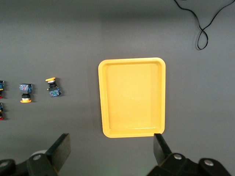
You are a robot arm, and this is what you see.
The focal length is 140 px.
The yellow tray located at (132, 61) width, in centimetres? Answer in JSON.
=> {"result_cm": 26.6}
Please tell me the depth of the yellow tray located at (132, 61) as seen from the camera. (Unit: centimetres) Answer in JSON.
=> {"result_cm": 55.6}
